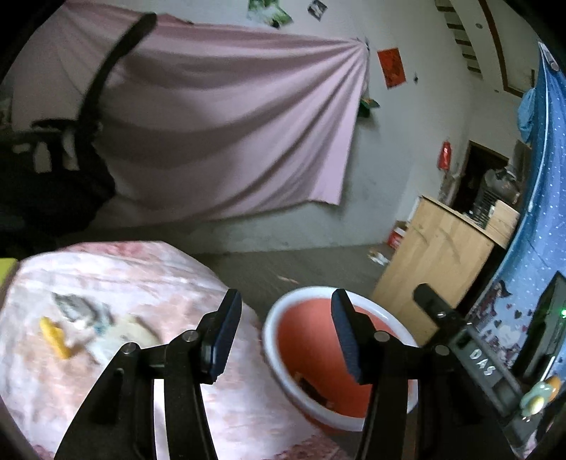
Input: Which one is farther, camera-wise: the basin located at 283,318 or point 266,192?
Output: point 266,192
Input: Is point 213,361 farther from the camera than the tabletop located at 148,283? Yes or no?
Output: no
Input: What's the additional depth of point 383,210 compared with point 352,345? (Unit: centimeters)
Output: 184.6 cm
Input: Length of the straight line joining the basin located at 283,318 and point 213,361? (Unit: centimeters)
Output: 26.6 cm
